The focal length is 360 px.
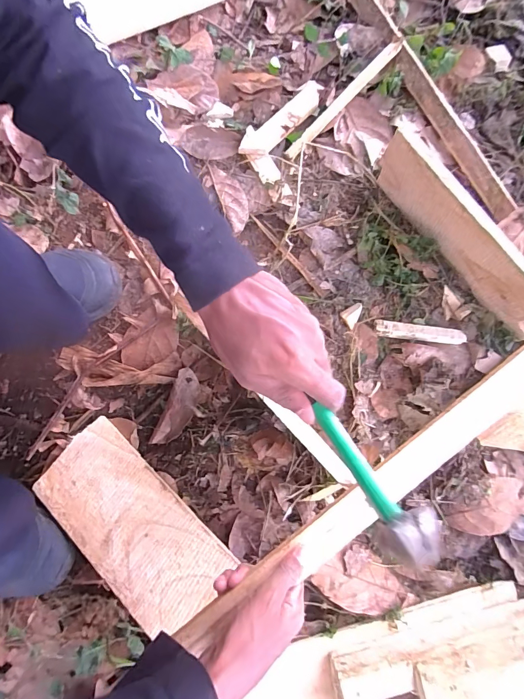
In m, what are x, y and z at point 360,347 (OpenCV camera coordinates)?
(0.139, -0.003, 0.508)

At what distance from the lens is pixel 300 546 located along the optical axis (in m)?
0.352

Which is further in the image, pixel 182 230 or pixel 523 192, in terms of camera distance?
pixel 523 192

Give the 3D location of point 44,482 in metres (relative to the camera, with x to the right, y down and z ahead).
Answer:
(-0.275, 0.169, 0.455)

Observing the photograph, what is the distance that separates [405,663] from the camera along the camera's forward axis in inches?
15.17

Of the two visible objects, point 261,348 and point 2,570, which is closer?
point 261,348

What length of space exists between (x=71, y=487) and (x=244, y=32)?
29.52 inches

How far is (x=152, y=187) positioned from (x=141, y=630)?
1.505ft

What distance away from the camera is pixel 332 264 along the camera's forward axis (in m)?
0.523

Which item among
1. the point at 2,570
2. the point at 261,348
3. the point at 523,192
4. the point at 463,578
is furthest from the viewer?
the point at 523,192

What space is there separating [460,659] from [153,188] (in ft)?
1.771

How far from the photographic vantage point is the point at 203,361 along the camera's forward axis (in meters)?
0.501

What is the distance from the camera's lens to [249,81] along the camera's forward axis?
571 millimetres

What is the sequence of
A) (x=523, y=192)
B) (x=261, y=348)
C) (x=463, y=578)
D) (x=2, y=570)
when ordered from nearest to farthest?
(x=261, y=348)
(x=2, y=570)
(x=463, y=578)
(x=523, y=192)

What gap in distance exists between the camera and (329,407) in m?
0.262

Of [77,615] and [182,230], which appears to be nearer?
[182,230]

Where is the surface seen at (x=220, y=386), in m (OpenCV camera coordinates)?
(-0.057, 0.051, 0.499)

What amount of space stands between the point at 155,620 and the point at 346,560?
234 millimetres

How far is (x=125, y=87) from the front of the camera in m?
0.248

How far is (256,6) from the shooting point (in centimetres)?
61.0

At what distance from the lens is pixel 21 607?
440 millimetres

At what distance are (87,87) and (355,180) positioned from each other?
419 millimetres

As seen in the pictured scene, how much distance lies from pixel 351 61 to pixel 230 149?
9.35 inches
